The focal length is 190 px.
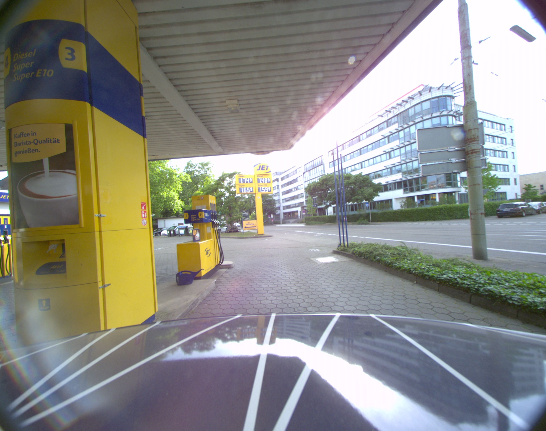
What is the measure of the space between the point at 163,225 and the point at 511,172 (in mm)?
77028

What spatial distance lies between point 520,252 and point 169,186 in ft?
139

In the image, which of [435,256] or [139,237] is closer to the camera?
[139,237]

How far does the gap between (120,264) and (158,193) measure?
3791 centimetres

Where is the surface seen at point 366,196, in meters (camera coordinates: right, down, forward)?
(13.88, -3.17, 28.76)

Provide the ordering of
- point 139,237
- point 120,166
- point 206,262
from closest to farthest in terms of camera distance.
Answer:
point 120,166 → point 139,237 → point 206,262

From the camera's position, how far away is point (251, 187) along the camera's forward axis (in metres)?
20.6

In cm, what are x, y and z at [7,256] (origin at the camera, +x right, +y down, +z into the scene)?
(-241, 36, 174)

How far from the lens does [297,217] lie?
70581 mm

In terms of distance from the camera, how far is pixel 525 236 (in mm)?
10379

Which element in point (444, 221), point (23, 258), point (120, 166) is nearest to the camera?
point (23, 258)

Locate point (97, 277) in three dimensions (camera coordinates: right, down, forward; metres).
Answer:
(-1.80, 0.61, 1.96)

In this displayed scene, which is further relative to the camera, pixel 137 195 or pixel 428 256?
pixel 428 256

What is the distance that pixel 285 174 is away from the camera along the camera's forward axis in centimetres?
7931

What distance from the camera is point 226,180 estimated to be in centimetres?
2702

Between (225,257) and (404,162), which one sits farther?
(404,162)

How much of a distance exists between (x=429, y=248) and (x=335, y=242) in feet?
17.9

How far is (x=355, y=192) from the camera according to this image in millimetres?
32887

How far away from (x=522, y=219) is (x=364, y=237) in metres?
17.6

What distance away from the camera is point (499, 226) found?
49.4 ft

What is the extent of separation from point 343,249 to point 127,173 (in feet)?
25.2

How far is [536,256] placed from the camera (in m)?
6.66

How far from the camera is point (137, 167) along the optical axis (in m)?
2.67
